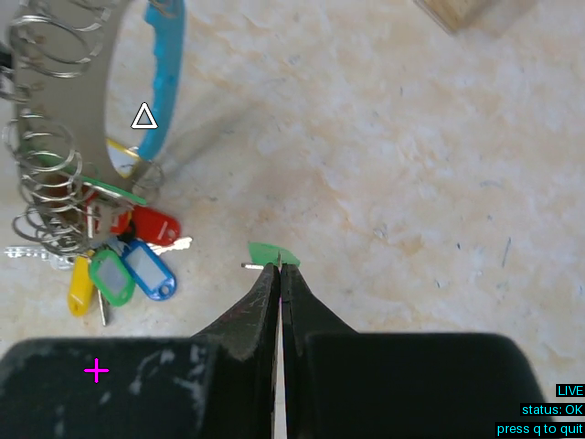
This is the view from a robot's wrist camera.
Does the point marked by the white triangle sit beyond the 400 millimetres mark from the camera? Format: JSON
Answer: {"value": false}
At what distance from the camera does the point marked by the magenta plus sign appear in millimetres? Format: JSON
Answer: {"value_mm": 32}
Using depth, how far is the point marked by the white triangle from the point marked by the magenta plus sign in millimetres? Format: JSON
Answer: {"value_mm": 277}
